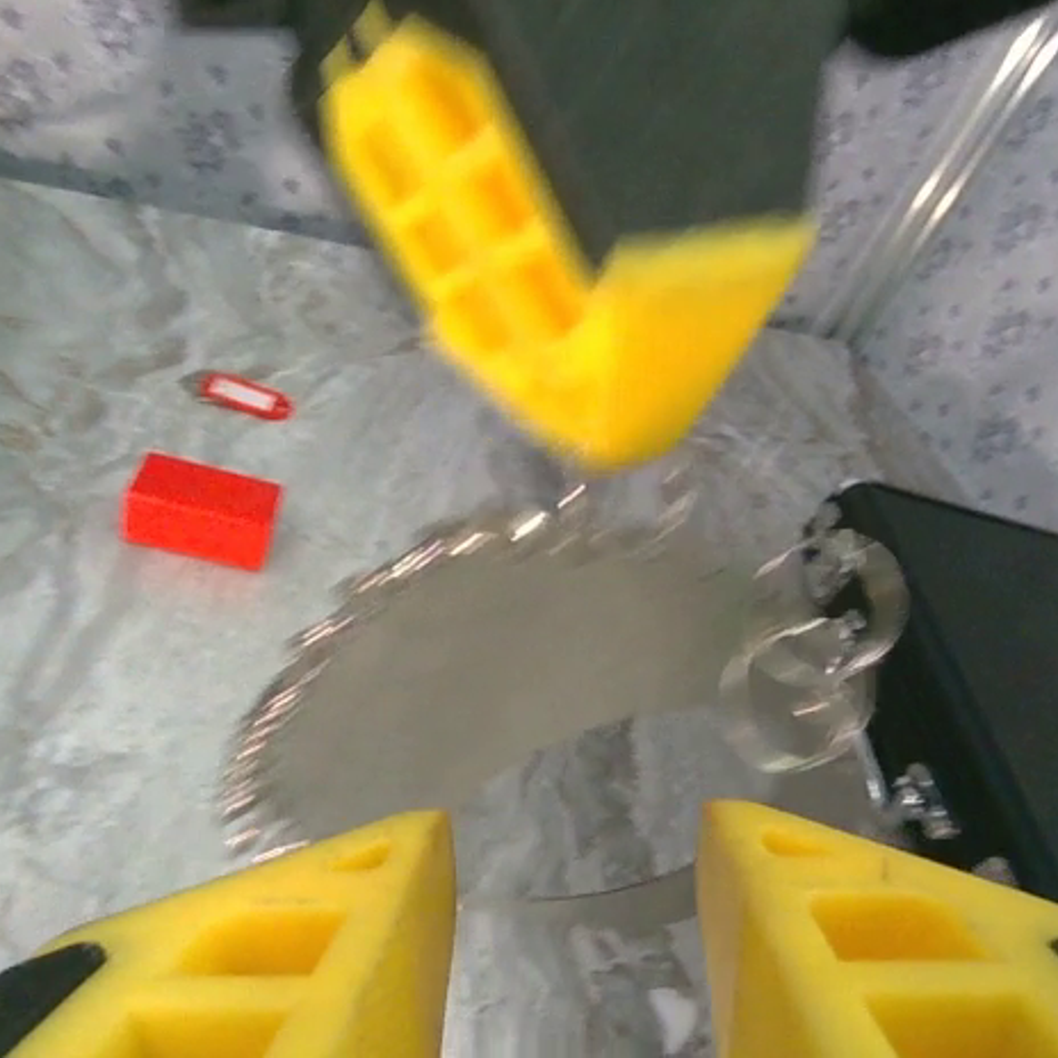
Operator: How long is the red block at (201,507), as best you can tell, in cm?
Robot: 6.1 cm.
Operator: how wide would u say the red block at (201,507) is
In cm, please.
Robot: 3.9 cm.
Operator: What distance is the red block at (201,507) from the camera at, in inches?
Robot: 14.7 in.
